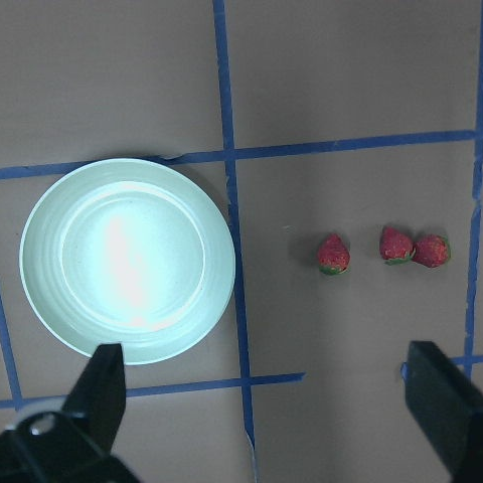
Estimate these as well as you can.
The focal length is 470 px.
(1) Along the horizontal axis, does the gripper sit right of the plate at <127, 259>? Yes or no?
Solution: Yes
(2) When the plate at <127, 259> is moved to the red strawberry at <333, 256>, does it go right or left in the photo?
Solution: Right
